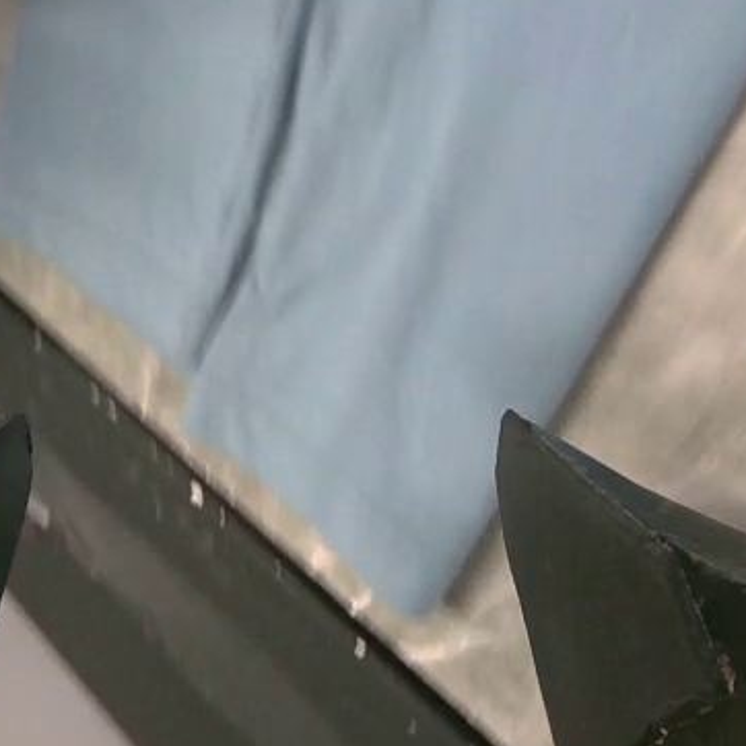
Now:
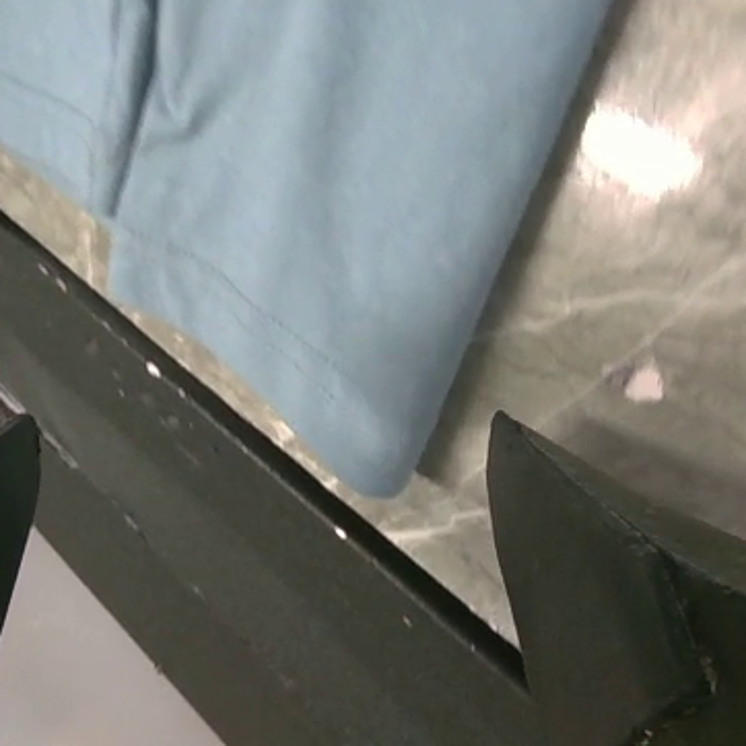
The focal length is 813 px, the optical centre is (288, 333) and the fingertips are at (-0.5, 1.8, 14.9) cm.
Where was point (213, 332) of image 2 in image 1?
[272, 470]
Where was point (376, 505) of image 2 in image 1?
[396, 628]
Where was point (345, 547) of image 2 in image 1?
[362, 663]
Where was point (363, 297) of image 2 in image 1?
[417, 459]
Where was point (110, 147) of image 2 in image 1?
[200, 311]
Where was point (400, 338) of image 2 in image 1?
[445, 496]
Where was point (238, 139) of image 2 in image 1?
[323, 322]
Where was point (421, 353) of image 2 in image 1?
[461, 509]
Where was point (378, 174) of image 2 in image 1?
[443, 367]
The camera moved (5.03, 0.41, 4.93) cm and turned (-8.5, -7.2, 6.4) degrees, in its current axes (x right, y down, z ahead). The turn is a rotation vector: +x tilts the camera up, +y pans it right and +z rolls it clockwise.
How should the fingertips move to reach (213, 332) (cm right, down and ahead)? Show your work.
Same point in image 1: (272, 470)
Lens distortion: small
Without the rotation = (272, 470) rotated by (8.5, 7.2, -6.4) degrees = (383, 344)
Shift in x = 383 - 213 = 170 px
Pixels from centre = 383 - 288 = 95 px
Depth = (focal length * move right - pixels from centre * move ahead) / shift = (813 * 5.03 - 95 * 4.93) / 170 = (4089.39 - 468.35) / 170 = 3621.04 / 170 = 21.3 cm
Right of the camera = (x - centre x) * depth / focal length = (213 - 288) * 21.3 / 813 = -2.0 cm
Down from the camera = (y - centre y) * depth / focal length = (332 - 333) * 21.3 / 813 = 0.0 cm
From the fingertips = (right, down, depth) - fingertips = (-2.0, 0.0, 21.3) - (-0.5, 1.8, 14.9) = (-1.5, -1.8, 6.4) cm
Between the fingers? no
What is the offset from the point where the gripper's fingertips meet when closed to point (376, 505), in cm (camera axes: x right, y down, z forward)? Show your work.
Same point in image 1: (396, 628)
Lens distortion: small
Without the rotation = (396, 628) rotated by (8.5, 7.2, -6.4) degrees = (521, 485)
Shift in x = 521 - 376 = 145 px
Pixels from centre = 521 - 288 = 233 px
Depth = (focal length * move right - pixels from centre * move ahead) / shift = (813 * 5.03 - 233 * 4.93) / 145 = (4089.39 - 1148.69) / 145 = 2940.7 / 145 = 20.3 cm
Right of the camera = (x - centre x) * depth / focal length = (376 - 288) * 20.3 / 813 = 2.2 cm
Down from the camera = (y - centre y) * depth / focal length = (505 - 333) * 20.3 / 813 = 4.3 cm
From the fingertips = (right, down, depth) - fingertips = (2.2, 4.3, 20.3) - (-0.5, 1.8, 14.9) = (2.7, 2.5, 5.4) cm
Between the fingers? no
